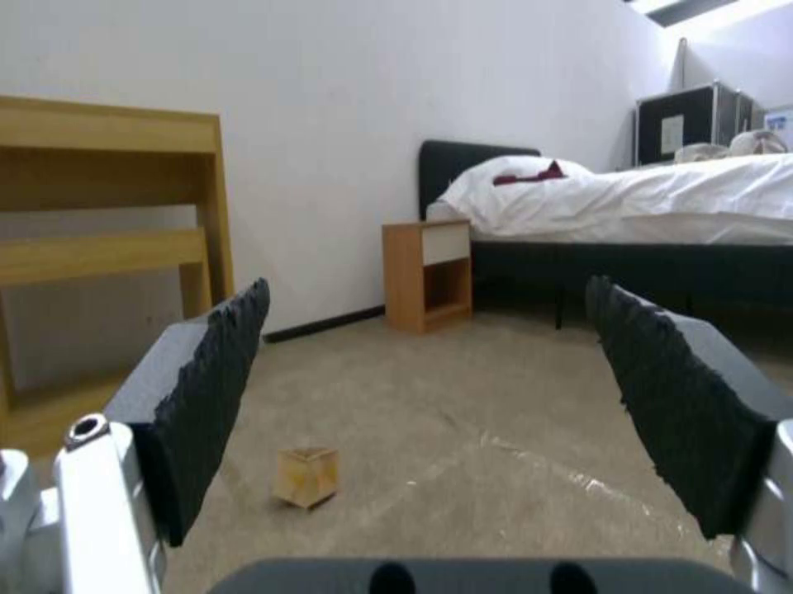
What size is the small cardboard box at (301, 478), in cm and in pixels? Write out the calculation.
Physical size ≈ 13.9 cm
Endpoints: (276, 478), (337, 478)
Apparent size = 337 − 276 = 61 px
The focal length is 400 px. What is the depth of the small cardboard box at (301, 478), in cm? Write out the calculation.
Distance from the camera = focal length × physical size ÷ apparent size = 400 × 13.9 ÷ 61 = 91.1 cm
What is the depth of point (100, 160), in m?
1.463
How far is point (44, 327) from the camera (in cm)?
156.3
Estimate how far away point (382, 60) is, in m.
2.482
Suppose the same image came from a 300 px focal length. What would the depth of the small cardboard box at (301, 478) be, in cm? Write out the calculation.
Distance from the camera = focal length × physical size ÷ apparent size = 300 × 13.9 ÷ 61 = 68.4 cm
